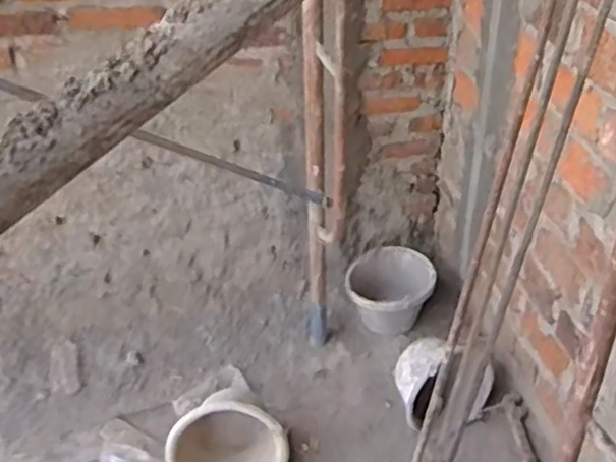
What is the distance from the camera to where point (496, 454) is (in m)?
1.78

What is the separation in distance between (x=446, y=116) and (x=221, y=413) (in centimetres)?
98.4

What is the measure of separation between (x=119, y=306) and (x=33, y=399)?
0.31 m

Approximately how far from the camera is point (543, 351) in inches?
66.72

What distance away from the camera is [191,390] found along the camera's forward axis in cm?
204.5

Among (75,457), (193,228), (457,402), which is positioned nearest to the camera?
(457,402)

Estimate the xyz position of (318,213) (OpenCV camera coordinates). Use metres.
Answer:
(0.030, -0.047, 1.814)

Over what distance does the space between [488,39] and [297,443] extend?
1114 mm

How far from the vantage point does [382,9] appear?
5.968ft

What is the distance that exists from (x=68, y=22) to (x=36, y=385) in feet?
3.19

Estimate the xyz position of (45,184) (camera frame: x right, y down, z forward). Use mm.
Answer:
(-80, -15, 243)

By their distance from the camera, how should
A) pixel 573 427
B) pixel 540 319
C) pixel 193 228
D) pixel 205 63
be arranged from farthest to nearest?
pixel 193 228 → pixel 540 319 → pixel 573 427 → pixel 205 63

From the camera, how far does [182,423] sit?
1776mm

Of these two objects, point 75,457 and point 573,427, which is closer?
point 573,427

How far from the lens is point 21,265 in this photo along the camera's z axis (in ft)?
6.89

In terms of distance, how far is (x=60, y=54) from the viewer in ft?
5.74

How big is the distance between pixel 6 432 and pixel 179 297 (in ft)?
1.72

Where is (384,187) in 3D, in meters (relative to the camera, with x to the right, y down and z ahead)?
(0.237, -0.134, 2.207)

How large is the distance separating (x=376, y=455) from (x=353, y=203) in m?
0.72

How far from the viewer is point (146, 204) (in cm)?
206.2

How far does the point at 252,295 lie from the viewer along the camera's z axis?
2.28 meters

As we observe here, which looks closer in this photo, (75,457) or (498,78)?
(498,78)

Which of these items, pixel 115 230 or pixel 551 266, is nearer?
pixel 551 266
